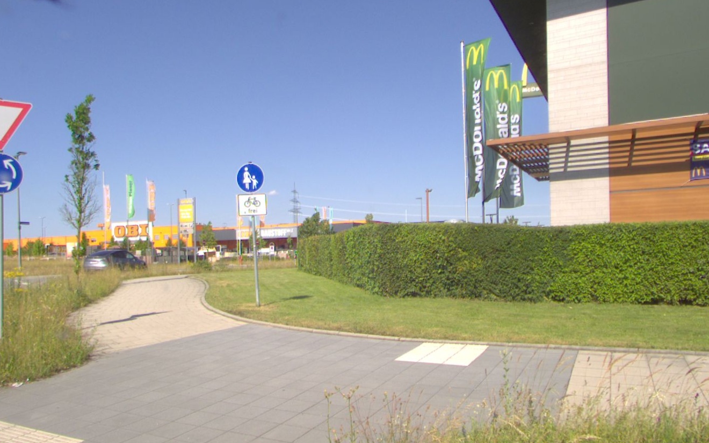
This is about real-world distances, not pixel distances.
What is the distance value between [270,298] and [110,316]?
366cm

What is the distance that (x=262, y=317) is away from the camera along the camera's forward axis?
9.42m

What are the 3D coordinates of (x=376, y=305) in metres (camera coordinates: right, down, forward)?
(0.45, 1.72, 11.09)

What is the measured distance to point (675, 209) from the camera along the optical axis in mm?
14670

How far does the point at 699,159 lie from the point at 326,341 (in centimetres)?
1217

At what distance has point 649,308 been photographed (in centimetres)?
936

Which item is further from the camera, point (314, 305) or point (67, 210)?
point (67, 210)

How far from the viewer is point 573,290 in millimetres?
10246

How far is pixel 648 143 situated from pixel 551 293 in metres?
7.05

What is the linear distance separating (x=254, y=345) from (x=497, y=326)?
3.72 meters

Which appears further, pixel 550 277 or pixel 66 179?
pixel 66 179

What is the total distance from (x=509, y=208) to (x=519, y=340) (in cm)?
2446

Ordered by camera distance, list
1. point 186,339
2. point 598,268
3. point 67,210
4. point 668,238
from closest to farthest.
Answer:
point 186,339
point 668,238
point 598,268
point 67,210

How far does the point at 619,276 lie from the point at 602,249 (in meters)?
0.55

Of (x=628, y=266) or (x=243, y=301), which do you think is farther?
(x=243, y=301)

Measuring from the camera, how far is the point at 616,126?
14.5m

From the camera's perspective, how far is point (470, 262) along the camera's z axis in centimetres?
1134

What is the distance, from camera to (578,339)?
6.96 m

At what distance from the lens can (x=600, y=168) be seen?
51.0 feet

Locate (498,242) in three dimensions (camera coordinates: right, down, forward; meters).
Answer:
(2.93, 0.43, 10.91)

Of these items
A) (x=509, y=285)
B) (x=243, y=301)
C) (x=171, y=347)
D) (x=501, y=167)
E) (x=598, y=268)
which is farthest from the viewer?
(x=501, y=167)

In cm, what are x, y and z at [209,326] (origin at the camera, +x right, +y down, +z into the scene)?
(-255, 176, 902)

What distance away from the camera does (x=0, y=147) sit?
7.69 meters
